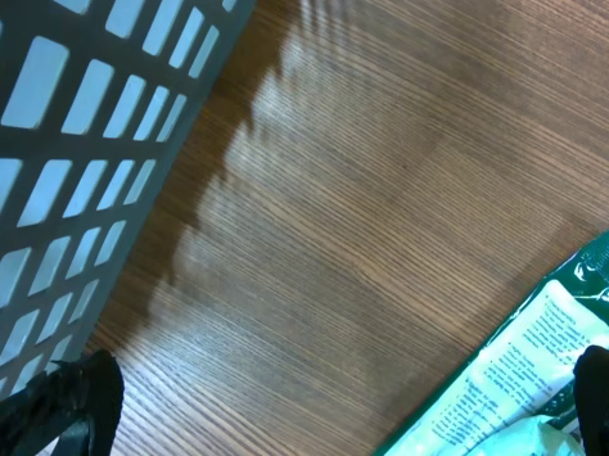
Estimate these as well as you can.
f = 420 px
Does the end effector have to travel left to line up with the grey slotted basket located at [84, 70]?
A: No
B: Yes
B
How far is the grey slotted basket in front of your fingers, counting only the gripper's forward direction?
A: 7.8 cm
B: 4.0 cm
A
To aim straight at the grey slotted basket, how far up or down in the end effector's frame should the gripper travel?
A: 5.8 cm down
B: 5.8 cm up
B
